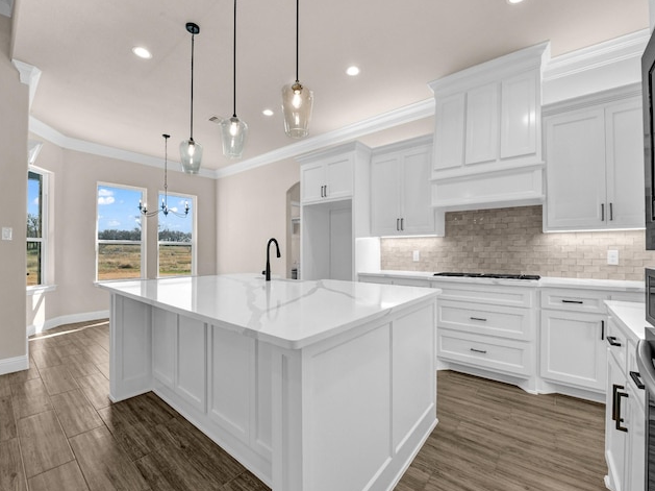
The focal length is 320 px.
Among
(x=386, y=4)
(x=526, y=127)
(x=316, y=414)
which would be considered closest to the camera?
(x=316, y=414)

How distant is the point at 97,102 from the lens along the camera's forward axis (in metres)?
3.81

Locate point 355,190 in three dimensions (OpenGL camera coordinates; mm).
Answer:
(341, 669, -3841)

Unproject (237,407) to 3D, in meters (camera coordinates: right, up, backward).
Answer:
(-0.49, -0.88, -1.72)

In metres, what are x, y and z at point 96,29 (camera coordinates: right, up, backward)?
(-1.86, 1.73, -2.53)

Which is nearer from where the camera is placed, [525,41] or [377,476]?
[377,476]

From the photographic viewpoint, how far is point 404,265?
408 cm

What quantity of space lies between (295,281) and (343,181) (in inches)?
73.3

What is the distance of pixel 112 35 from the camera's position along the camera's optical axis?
2612mm

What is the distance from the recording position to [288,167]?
5472 millimetres

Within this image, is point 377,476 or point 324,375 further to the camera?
point 377,476

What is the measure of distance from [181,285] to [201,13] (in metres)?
2.02

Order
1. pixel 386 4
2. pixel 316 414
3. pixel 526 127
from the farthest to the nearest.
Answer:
1. pixel 526 127
2. pixel 386 4
3. pixel 316 414

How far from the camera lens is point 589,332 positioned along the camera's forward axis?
8.09 ft

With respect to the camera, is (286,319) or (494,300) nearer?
(286,319)

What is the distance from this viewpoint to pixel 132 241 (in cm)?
575

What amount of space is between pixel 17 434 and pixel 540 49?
15.7 feet

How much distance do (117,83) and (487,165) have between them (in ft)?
12.8

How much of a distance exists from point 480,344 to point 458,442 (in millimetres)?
1181

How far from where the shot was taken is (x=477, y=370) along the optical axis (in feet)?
9.81

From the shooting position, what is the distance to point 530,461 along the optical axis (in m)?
1.79

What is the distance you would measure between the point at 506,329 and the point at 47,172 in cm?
636

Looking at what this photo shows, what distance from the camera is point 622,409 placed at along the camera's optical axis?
1.23 meters
